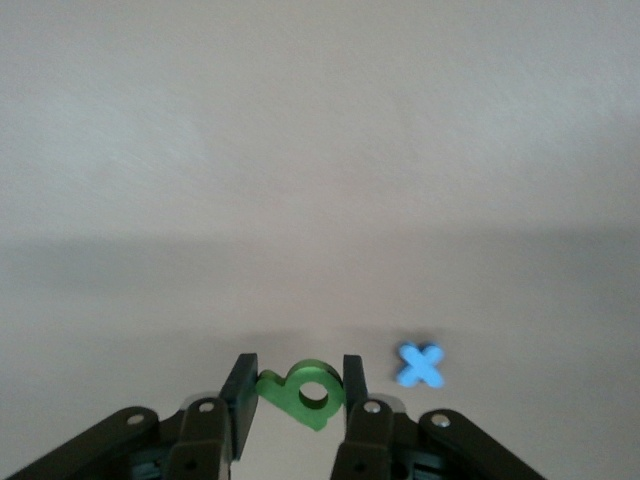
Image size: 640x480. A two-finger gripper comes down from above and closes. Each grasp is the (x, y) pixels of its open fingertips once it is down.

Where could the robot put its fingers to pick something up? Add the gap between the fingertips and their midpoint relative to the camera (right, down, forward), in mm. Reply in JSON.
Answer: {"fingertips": [[376, 362], [459, 362]], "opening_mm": 46, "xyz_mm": [53, 66, 217]}

